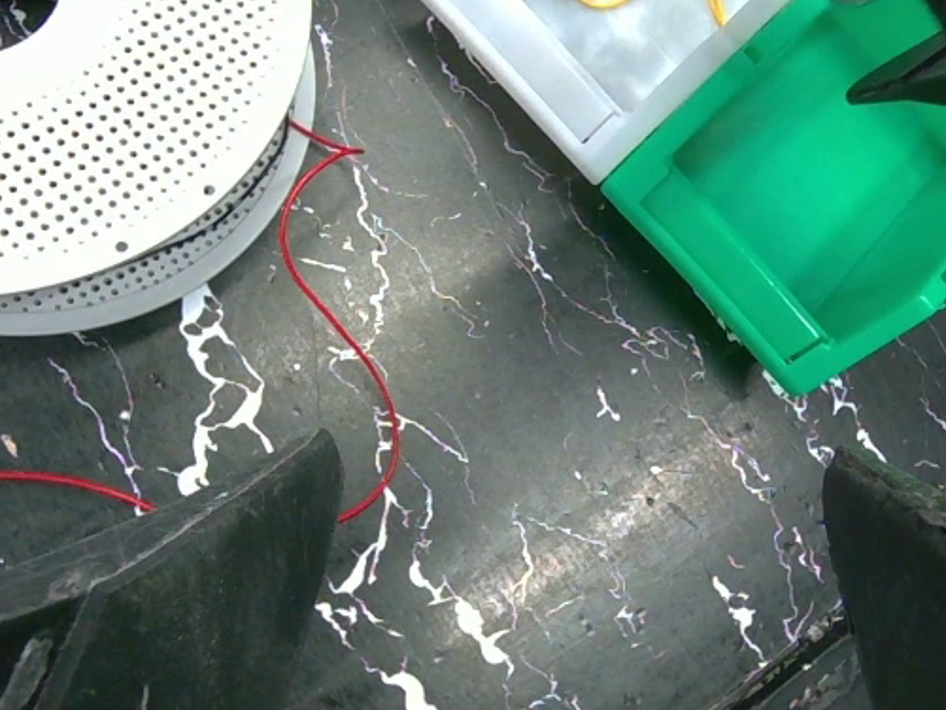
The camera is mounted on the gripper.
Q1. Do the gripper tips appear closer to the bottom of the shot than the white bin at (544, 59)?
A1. Yes.

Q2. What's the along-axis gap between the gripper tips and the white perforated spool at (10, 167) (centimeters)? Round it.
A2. Around 11 centimeters to go.

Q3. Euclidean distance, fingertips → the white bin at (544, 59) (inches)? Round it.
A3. Around 8 inches to the white bin at (544, 59).

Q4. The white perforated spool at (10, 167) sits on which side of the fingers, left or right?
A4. The white perforated spool at (10, 167)? left.

